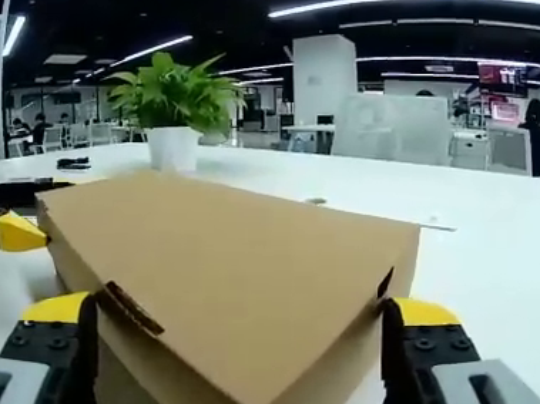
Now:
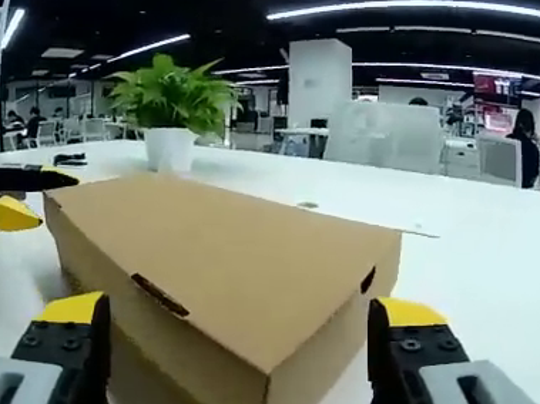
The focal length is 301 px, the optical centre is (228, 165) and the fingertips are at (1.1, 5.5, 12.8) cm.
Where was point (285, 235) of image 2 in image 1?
[293, 234]
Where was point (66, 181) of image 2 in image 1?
[60, 184]
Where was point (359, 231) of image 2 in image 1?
[375, 226]
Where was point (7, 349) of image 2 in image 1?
out of view
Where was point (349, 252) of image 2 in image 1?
[365, 250]
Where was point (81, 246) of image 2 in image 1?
[65, 254]
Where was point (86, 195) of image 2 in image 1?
[77, 196]
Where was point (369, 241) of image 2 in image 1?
[386, 238]
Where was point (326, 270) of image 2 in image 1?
[339, 273]
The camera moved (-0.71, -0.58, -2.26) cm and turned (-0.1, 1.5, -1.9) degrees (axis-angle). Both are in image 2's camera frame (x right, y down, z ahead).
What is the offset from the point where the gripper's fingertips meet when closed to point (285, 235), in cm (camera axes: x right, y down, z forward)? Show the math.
In image 1: (293, 234)
Lens distortion: small
With the camera's turn undone = (293, 234) rotated by (0.1, -1.5, 1.9) degrees = (282, 235)
Shift in x = 282 - 285 = -3 px, too small to triangulate
Depth by eye ≈ 18.7 cm
Right of the camera ≈ 3.7 cm
Down from the camera ≈ 4.5 cm
Offset = (right, down, depth) - fingertips = (3.7, 4.5, 18.7) - (1.1, 5.5, 12.8) = (2.6, -1.0, 5.9) cm
Would closing now pinch that exact spot? no
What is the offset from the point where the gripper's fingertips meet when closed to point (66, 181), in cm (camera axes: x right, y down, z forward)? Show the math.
In image 1: (60, 184)
Lens distortion: too large to triangulate
Depth by eye ≈ 29.7 cm
Right of the camera ≈ -17.9 cm
Down from the camera ≈ 1.7 cm
Offset = (right, down, depth) - fingertips = (-17.9, 1.7, 29.7) - (1.1, 5.5, 12.8) = (-19.0, -3.8, 16.9) cm
Would closing now pinch that exact spot? no
